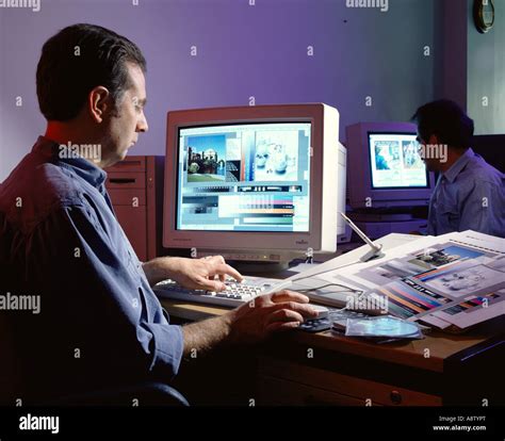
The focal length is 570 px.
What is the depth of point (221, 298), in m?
1.45
